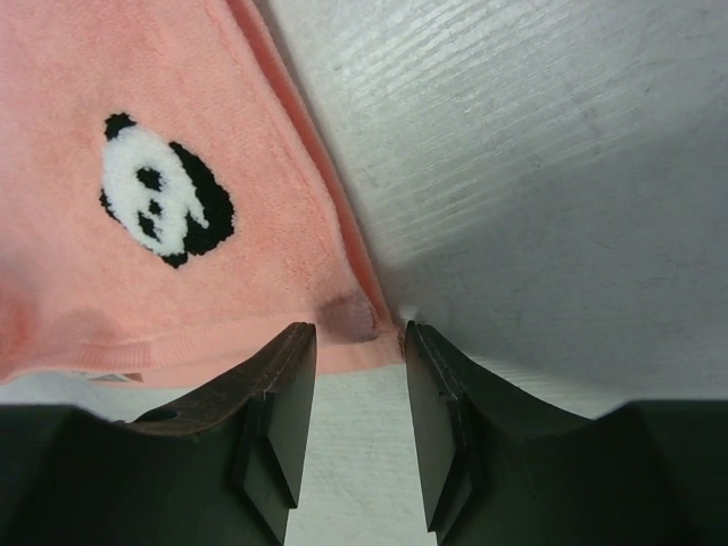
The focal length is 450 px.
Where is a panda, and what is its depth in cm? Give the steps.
Position in the image: (160, 192)
Opposite edges: (107, 142), (216, 246)
Span in the image = sqrt((216 - 107)^2 + (246 - 142)^2) = 151 px
Physical span ≈ 5.5 cm
Distance from the camera = focal length * physical span / span in the image = 450 * 5.5 / 151 = 16.4 cm
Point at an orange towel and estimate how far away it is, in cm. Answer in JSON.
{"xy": [178, 224], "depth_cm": 16.6}
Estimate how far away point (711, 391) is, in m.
0.117
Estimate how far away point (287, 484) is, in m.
0.096
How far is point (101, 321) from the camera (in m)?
0.228
